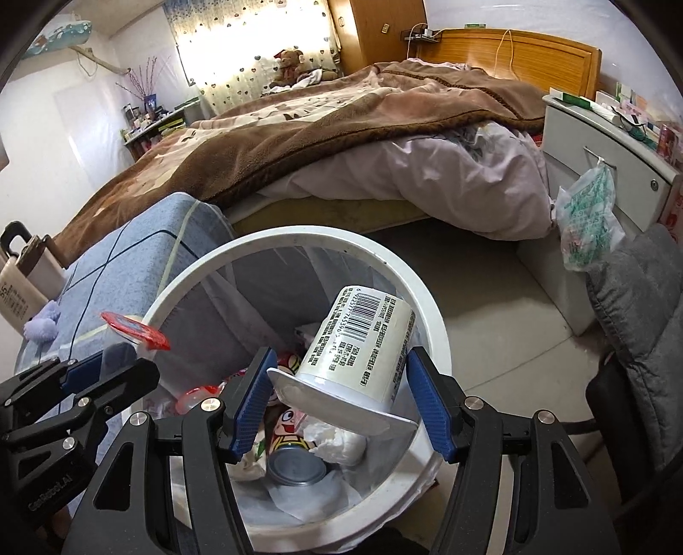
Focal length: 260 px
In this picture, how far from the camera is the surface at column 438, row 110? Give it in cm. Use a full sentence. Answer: The surface at column 438, row 110 has a depth from the camera of 50.5 cm.
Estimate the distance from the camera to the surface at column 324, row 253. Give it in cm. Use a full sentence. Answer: The distance from the camera to the surface at column 324, row 253 is 22.1 cm.
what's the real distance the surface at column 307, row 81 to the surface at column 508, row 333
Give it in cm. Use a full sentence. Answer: In the real scene, the surface at column 307, row 81 and the surface at column 508, row 333 are separated by 231.4 cm, point to point.
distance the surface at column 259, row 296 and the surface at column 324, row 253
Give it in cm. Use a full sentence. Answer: distance from the surface at column 259, row 296 to the surface at column 324, row 253 is roughly 8.8 cm
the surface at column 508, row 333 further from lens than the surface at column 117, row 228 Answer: yes
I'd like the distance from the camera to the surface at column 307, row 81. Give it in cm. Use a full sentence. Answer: The camera's distance to the surface at column 307, row 81 comes out to 173.2 cm.
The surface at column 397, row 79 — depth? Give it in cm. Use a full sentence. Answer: In this image, the depth of the surface at column 397, row 79 is roughly 103.9 cm.
